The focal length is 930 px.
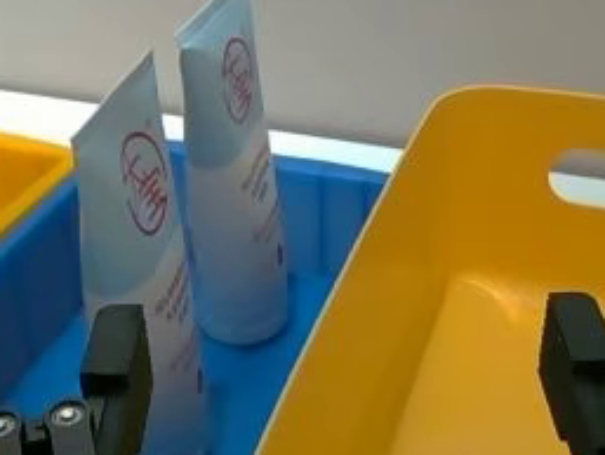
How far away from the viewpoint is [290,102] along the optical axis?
0.643m

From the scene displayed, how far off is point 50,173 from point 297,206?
0.417 feet

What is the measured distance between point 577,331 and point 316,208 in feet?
1.032

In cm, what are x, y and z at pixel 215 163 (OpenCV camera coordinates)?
(-3.7, -2.7, 39.2)

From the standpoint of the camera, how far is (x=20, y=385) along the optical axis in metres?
0.434

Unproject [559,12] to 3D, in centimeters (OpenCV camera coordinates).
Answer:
(15.3, -12.8, 54.9)

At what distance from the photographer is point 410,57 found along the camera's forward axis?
1.953ft

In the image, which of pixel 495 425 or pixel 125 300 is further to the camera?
pixel 495 425

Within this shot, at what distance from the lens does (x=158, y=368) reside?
1.120 feet

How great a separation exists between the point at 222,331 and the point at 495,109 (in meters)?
0.170

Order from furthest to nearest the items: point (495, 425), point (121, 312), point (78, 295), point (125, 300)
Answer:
point (78, 295) → point (495, 425) → point (125, 300) → point (121, 312)

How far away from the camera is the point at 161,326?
336 mm

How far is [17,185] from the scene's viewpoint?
502mm

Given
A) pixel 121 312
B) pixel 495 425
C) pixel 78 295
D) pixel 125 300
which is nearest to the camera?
pixel 121 312

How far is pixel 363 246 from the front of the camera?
13.65 inches

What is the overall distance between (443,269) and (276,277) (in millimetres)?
94

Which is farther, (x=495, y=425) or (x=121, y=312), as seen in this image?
(x=495, y=425)

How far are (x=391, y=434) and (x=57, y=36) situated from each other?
16.17 inches

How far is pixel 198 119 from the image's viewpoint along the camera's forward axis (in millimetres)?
379

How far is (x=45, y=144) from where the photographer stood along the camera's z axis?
492 mm

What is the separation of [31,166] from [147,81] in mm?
186

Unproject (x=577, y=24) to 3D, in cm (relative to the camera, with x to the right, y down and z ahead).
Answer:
(16.5, -12.1, 54.9)
